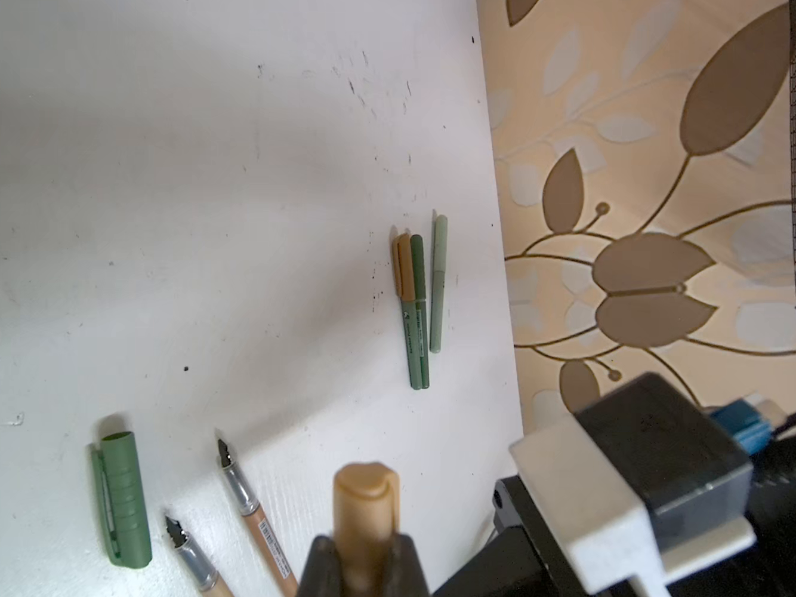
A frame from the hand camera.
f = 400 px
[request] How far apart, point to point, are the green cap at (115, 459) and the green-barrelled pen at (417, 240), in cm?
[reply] 29.4 cm
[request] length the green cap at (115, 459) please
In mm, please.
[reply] 57 mm
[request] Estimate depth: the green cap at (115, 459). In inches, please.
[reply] 6.9 in
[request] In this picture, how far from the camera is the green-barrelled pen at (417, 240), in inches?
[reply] 15.0 in
